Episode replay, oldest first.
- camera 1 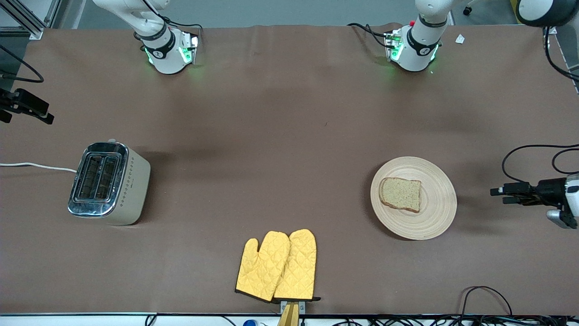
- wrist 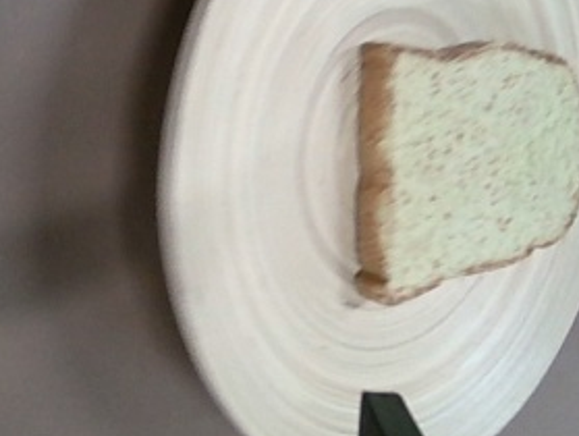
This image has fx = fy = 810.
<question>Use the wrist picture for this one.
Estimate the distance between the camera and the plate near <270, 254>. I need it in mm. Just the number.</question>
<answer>336</answer>
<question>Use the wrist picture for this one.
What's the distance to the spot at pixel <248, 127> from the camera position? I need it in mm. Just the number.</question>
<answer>310</answer>
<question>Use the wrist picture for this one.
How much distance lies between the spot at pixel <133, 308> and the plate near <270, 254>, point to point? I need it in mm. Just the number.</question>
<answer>60</answer>
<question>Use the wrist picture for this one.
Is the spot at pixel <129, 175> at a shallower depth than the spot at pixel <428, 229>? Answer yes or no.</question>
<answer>Yes</answer>
